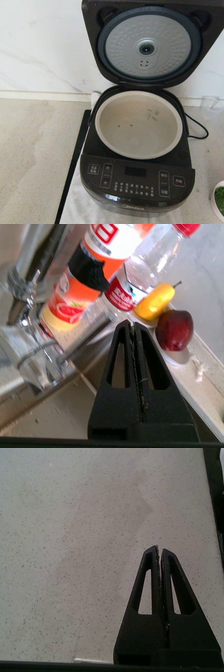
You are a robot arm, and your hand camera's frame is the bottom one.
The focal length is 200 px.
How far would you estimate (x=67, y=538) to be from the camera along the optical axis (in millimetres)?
344

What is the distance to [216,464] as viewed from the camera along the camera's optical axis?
17.13 inches

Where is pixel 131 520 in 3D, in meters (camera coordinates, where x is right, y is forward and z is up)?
(0.036, 0.357, 0.069)

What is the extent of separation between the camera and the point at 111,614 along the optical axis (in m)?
0.276

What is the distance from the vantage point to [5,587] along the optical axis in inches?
12.16

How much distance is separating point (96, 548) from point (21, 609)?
136mm

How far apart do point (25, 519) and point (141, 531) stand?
0.202 meters

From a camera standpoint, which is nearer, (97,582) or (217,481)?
(97,582)

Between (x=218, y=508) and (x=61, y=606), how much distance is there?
32.9 centimetres

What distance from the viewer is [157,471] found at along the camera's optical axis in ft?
1.394

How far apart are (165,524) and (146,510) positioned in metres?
0.045

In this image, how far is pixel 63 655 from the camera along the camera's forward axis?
0.840 ft

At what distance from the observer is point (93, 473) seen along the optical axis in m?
0.427

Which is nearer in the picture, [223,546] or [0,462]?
[223,546]

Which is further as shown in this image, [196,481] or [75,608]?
[196,481]

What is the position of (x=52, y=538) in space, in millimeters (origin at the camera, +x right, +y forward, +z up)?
(-95, 346, 35)

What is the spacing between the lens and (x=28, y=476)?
1.414 feet

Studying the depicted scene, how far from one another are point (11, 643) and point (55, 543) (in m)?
0.153

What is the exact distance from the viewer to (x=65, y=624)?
0.275 metres

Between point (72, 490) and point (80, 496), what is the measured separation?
0.024m

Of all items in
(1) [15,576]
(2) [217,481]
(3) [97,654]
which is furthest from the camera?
(2) [217,481]

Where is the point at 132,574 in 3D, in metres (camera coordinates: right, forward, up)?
(0.032, 0.304, -0.022)

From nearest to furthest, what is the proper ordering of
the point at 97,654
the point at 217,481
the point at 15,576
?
1. the point at 97,654
2. the point at 15,576
3. the point at 217,481
